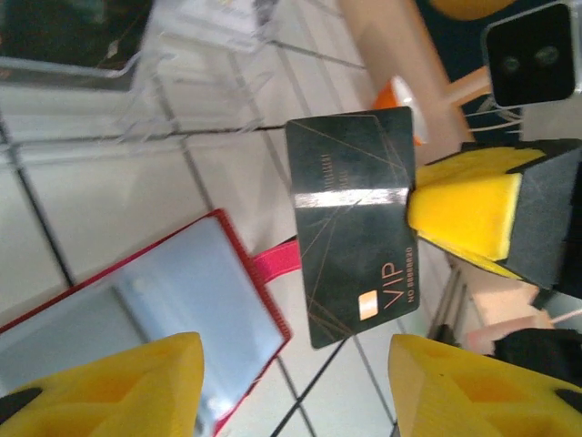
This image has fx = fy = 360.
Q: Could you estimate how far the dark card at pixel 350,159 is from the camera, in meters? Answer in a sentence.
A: From the viewpoint of this photo, the dark card at pixel 350,159 is 0.127 m away.
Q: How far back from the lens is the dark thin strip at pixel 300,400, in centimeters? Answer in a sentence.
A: Measured from the camera, the dark thin strip at pixel 300,400 is 24.7 cm away.
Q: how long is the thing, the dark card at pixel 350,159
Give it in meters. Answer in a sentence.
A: The real-world length of the dark card at pixel 350,159 comes to approximately 0.083 m.
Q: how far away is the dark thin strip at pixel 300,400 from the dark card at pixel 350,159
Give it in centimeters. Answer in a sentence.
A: The estimated distance from the dark thin strip at pixel 300,400 to the dark card at pixel 350,159 is 18.9 cm.
